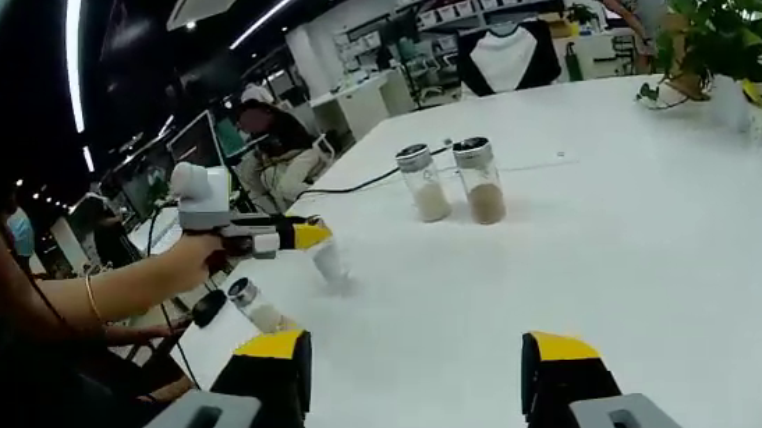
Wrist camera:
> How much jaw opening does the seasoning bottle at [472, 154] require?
Approximately 5.1 cm
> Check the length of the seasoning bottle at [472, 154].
Approximately 13.1 cm
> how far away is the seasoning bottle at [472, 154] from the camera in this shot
Approximately 38.8 cm
